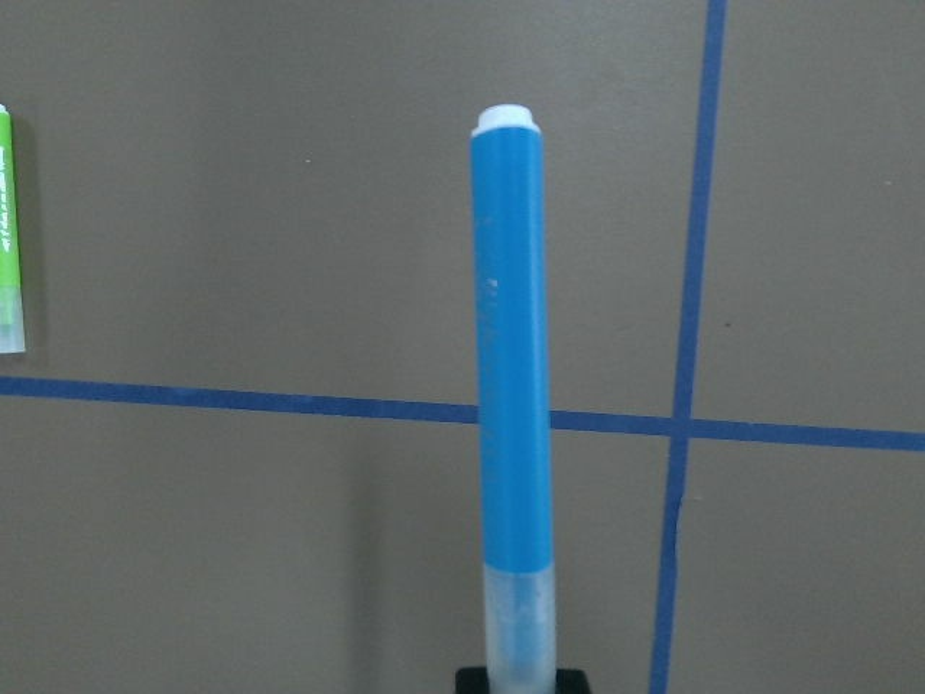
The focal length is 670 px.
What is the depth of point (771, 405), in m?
0.371
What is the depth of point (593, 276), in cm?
37.0
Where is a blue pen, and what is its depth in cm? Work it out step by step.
Location: (506, 138)
Edges: (481, 400), (548, 398)
Span in the image = √((548 − 481)² + (400 − 398)²) = 67 px
Actual span ≈ 1.4 cm
Distance from the camera = focal length × actual span ÷ span in the image = 670 × 1.4 ÷ 67 = 14.0 cm
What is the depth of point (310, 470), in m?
0.367
